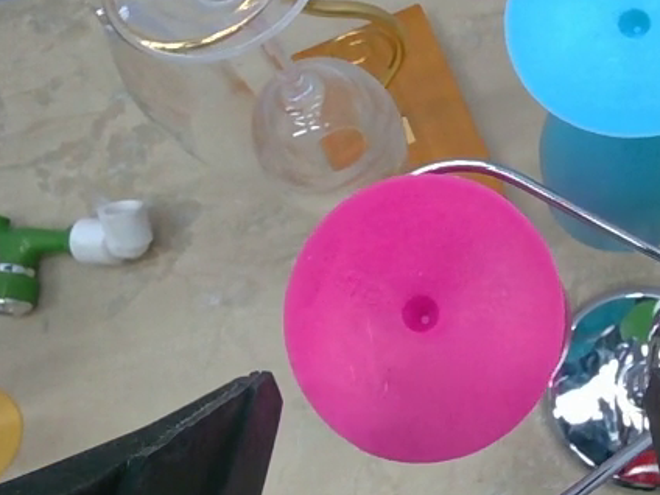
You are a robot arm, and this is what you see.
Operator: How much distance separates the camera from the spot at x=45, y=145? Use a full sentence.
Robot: From the viewpoint of this photo, the spot at x=45, y=145 is 66.1 cm away.
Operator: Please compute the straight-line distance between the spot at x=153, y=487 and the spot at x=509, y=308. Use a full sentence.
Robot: The distance separating the spot at x=153, y=487 and the spot at x=509, y=308 is roughly 10.2 cm.
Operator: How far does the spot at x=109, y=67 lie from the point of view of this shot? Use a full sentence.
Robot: The camera sees the spot at x=109, y=67 at a depth of 66.5 cm.
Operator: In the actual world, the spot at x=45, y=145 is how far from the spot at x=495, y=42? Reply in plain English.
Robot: Straight-line distance, the spot at x=45, y=145 to the spot at x=495, y=42: 40.8 cm.
